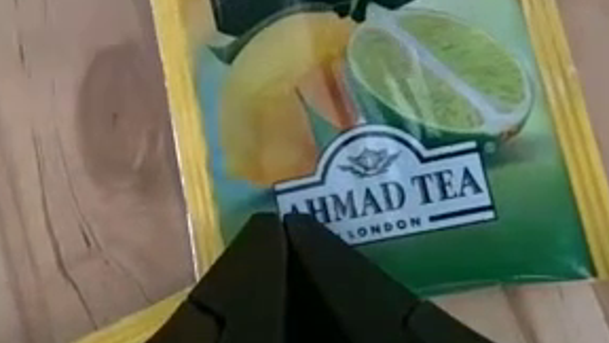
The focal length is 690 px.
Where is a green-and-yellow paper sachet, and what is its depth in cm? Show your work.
Position in the image: (375, 98)
Edge pixels: (177, 145), (564, 35)
Span in the image = √((564 - 177)² + (145 - 35)²) = 402 px
Actual span ≈ 6.5 cm
Depth = focal length · actual span / span in the image = 690 · 6.5 / 402 = 11.2 cm
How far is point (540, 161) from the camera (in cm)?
10.3
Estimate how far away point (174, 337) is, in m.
0.066
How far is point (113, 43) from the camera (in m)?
0.131
